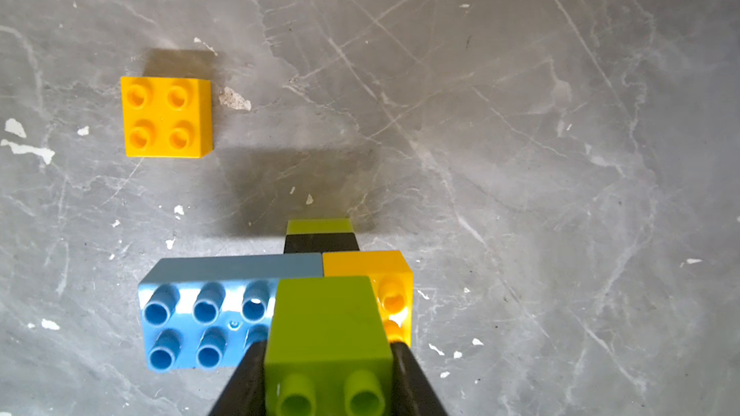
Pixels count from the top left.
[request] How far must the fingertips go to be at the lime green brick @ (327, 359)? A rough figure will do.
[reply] 2 centimetres
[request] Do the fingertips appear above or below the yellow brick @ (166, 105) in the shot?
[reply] Below
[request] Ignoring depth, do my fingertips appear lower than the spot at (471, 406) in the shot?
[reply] No
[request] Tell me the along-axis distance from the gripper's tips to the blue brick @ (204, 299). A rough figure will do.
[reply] 2 centimetres
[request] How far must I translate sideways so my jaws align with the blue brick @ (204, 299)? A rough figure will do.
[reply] Left: 4 centimetres
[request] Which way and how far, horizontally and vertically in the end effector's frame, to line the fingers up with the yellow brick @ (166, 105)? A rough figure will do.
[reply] Left: 7 centimetres / up: 4 centimetres
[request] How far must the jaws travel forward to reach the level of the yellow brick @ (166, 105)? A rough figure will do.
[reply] 8 centimetres
